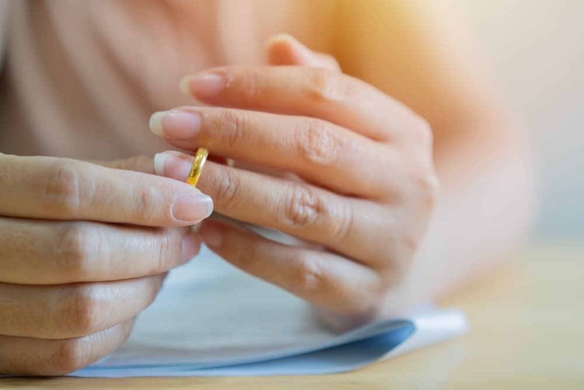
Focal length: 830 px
If you measured straight from the gold ring at (197, 166) to the spot at (419, 300) with a ruler, what would you get? A rough figure will do. Say it as you would aloud. Answer: Fourteen centimetres.
I want the one farther from the camera, the gold ring at (197, 166) or the white paper. Answer: The white paper.
please estimate depth for the spot at (280, 94)
A rough figure will do. Say it as you would aloud. Answer: Twenty-nine centimetres.
Which is nearer in depth, the spot at (419, 300) or the spot at (31, 202)? Answer: The spot at (31, 202).
Tell me the distance from the camera to the spot at (294, 126). A rough figure will do. Say it as you would aloud. Answer: Twenty-nine centimetres.
